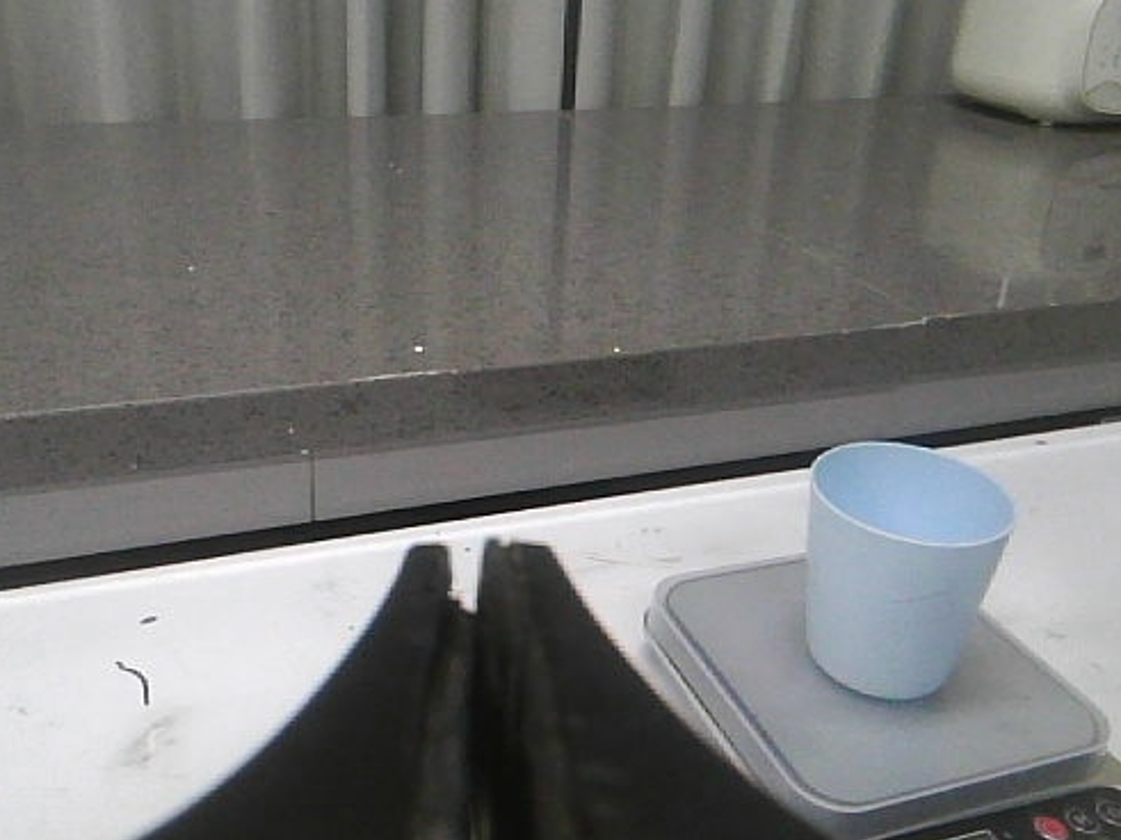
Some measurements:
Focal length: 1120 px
### A caption banner slides in from one edge of the photo. From which edge, top or bottom, must it come to cover the white blender before the cup?
top

### If a card slides sideways across the lens and the cup is still visible after the white blender is hidden, which side did the card come from, left or right?
right

### If the screen darkens row by row starting at the bottom, which of the white blender or the cup goes dark first?
the cup

### Sweeping your eyes across the image from right to left, which do you reach first, the white blender or the cup?
the white blender

